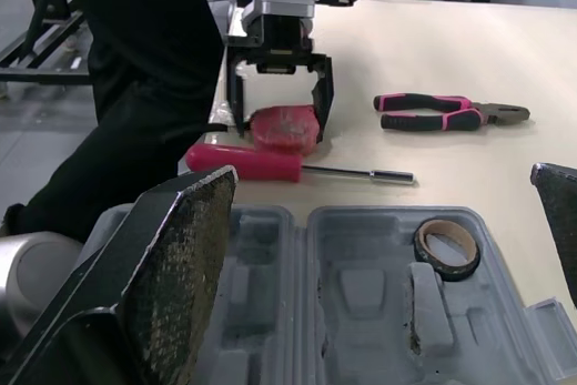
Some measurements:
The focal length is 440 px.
### For the tape roll to be kept by the crop, which half of the frame should be trimmed off, right or left?
left

### For the shortest reach from an image edge to the tape roll, should the arm enter from the right or left edge?
right

